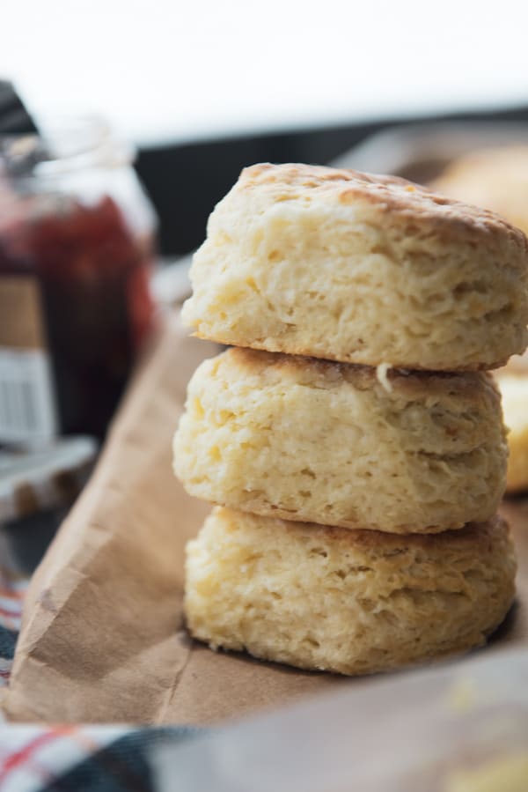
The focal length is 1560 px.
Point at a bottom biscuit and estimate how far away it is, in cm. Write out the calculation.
Location: (346, 592)
Edge pixels: (187, 589), (512, 595)
Size in pixels = √((512 - 187)² + (595 - 589)²) = 325 px
Physical size ≈ 6.6 cm
Depth = focal length · physical size / size in pixels = 1560 · 6.6 / 325 = 31.7 cm
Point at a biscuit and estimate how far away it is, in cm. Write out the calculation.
Location: (342, 443)
Edge pixels: (179, 425), (506, 459)
Size in pixels = √((506 - 179)² + (459 - 425)²) = 329 px
Physical size ≈ 6.4 cm
Depth = focal length · physical size / size in pixels = 1560 · 6.4 / 329 = 30.3 cm
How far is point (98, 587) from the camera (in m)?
0.336
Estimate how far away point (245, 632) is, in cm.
32.4
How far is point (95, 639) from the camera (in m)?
0.320
